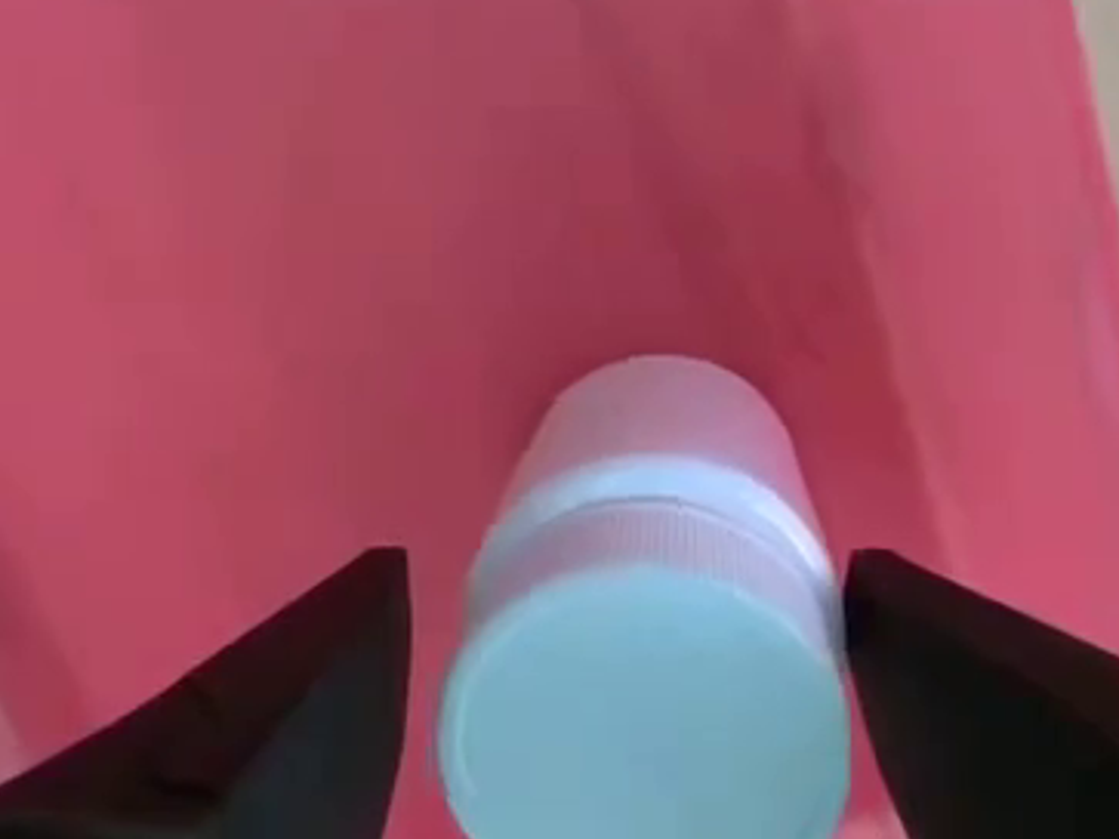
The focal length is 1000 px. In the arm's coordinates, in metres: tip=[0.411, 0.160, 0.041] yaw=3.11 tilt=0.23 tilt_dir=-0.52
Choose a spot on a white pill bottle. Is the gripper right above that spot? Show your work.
White pill bottle: at (639, 754)
Going straight down, the gripper lands at: (646, 583)
Error right in the picture ≈ 0.002 m
Error up in the picture ≈ -0.006 m
Picture right, in the arm's axes = (cos(yaw), sin(yaw)) = (cos(3.11), sin(3.11)) = (-1.000, 0.032)
Picture up, in the arm's axes = (-sin(yaw), cos(yaw)) = (-0.032, -1.000)
Move = error right × picture right + error up × picture up = 0.002 × (-1.000, 0.032) + (-0.006) × (-0.032, -1.000) = (-0.002, 0.006) m
Target = tip + move = (0.411, 0.160) + (-0.002, 0.006) = (0.409, 0.166) m
Distance to move = √((-0.002)² + 0.006²) = 0.006 m
Lined up (within 0.02 m)? 0.006 < 0.02, so yes
